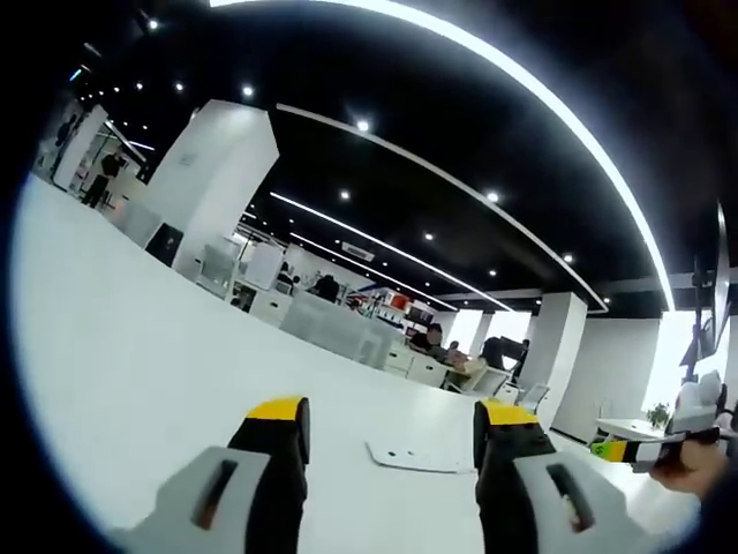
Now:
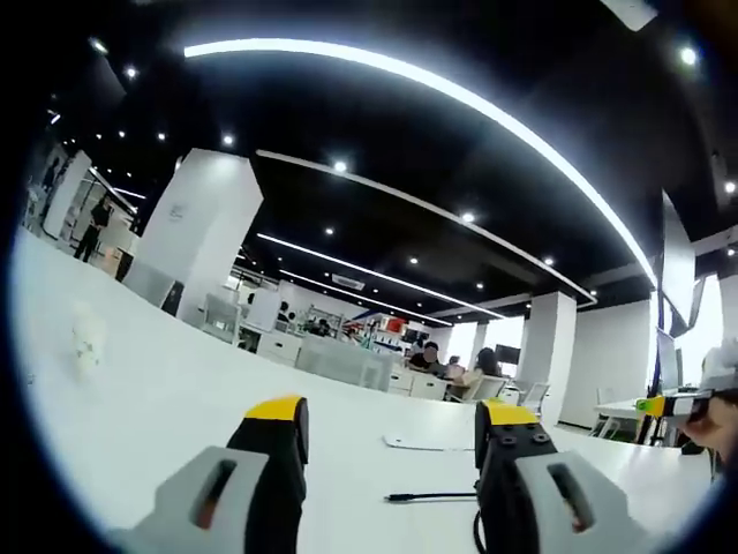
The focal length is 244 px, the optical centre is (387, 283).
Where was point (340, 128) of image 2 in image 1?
[368, 87]
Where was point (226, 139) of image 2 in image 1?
[246, 90]
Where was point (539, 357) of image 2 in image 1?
[541, 357]
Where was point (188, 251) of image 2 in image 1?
[192, 199]
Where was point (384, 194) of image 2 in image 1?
[406, 162]
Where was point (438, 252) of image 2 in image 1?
[455, 231]
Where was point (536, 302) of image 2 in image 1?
[547, 300]
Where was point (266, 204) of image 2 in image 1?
[282, 162]
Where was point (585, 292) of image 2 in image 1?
[598, 298]
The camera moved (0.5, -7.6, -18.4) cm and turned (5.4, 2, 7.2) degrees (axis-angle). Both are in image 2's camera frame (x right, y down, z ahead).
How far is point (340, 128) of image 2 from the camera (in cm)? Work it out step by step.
In image 1: (368, 87)
Lens distortion: too large to triangulate
Depth by eye ≈ 226.5 cm
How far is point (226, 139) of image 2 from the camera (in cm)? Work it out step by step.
In image 1: (246, 90)
Lens distortion: too large to triangulate
Depth by eye ≈ 202.9 cm
